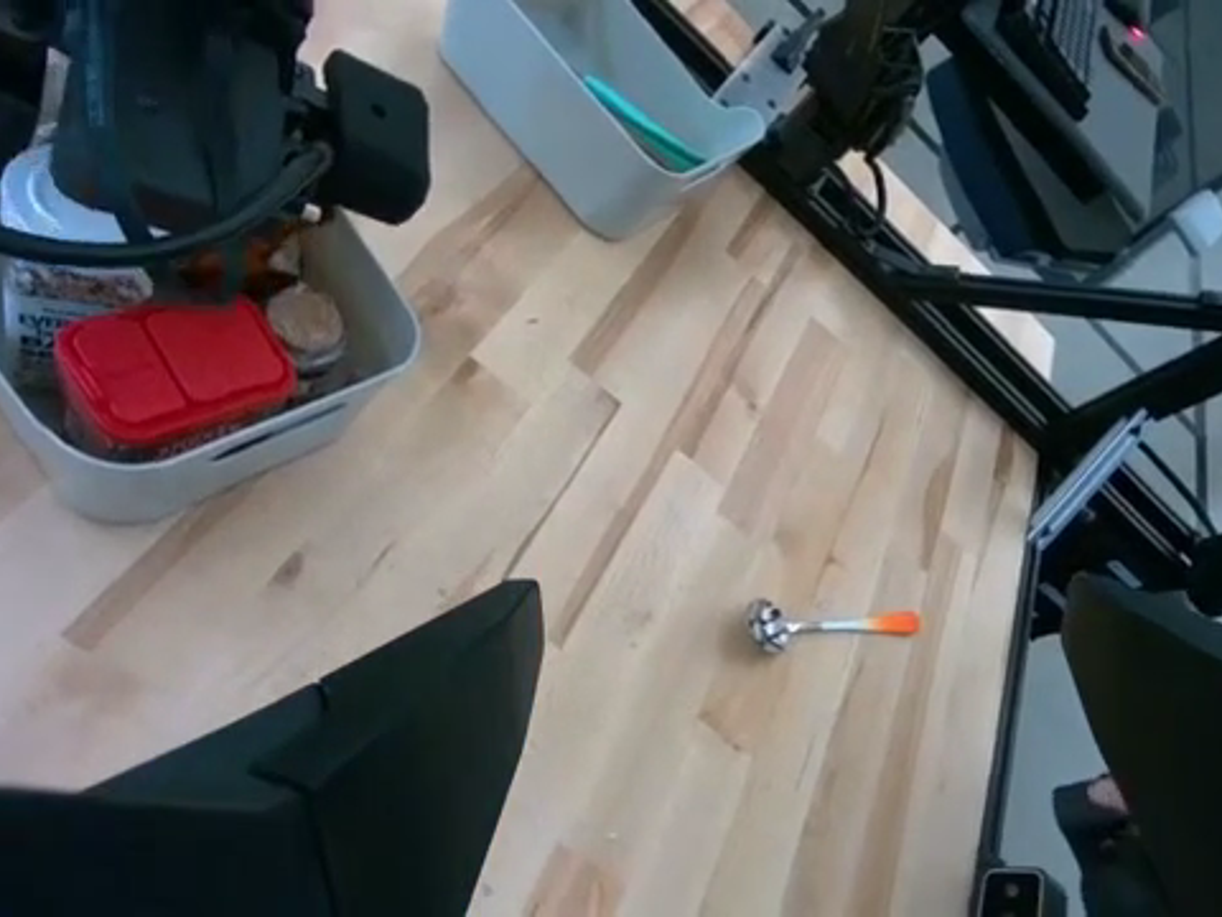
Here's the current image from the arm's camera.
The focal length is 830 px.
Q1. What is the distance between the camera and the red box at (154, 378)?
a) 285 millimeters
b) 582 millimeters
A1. a) 285 millimeters

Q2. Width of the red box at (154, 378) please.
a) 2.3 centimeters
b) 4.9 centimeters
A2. b) 4.9 centimeters

